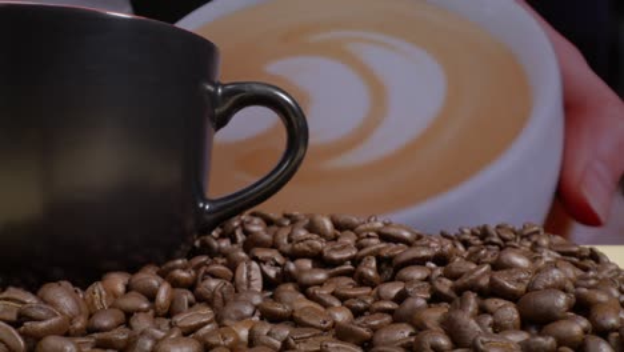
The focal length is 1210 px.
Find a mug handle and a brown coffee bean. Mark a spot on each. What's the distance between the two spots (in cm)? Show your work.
Mug handle: pixel (288, 159), depth ≈ 35.8 cm
Brown coffee bean: pixel (544, 306), depth ≈ 28.8 cm
Gap in the image plane ≈ 7.2 cm
Depth gap = 35.8 − 28.8 = 7.0 cm
Total distance = √(gap in the image plane² + depth gap²) = √(7.2² + 7.0²) = 10.0 cm
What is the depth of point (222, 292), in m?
0.311
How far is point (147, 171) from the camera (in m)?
0.325
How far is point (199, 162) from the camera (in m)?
0.344
